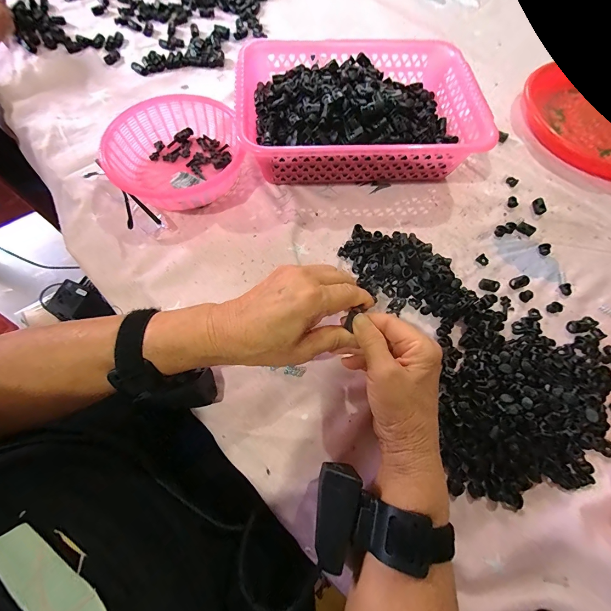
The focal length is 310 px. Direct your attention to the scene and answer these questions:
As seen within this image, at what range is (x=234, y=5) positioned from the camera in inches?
22.79

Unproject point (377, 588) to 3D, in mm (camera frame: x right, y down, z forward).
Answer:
(50, 197, 215)

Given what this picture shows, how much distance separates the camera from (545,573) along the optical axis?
0.258 m

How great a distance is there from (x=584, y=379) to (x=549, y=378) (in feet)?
0.115

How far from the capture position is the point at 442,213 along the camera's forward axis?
408 mm

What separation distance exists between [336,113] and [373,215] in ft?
0.418

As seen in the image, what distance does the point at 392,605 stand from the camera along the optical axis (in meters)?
0.206

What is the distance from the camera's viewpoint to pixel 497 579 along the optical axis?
0.249 metres

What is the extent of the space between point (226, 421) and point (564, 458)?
0.315m

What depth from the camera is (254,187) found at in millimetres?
410

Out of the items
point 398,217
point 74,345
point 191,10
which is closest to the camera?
point 74,345

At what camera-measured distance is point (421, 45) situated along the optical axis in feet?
1.442

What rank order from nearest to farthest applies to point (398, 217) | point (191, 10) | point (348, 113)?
point (348, 113), point (398, 217), point (191, 10)

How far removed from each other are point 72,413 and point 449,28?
855 millimetres

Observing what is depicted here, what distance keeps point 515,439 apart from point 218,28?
2.432 ft

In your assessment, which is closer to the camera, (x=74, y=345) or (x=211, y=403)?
(x=74, y=345)

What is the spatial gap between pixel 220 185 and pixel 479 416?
36.8cm

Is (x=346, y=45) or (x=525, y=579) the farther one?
(x=346, y=45)

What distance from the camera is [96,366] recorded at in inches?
9.26

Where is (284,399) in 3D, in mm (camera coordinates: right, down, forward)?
(-20, 93, 304)

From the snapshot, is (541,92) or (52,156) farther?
(541,92)

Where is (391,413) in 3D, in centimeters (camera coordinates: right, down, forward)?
(6.6, 8.3, 23.6)

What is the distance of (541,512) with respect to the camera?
0.269m
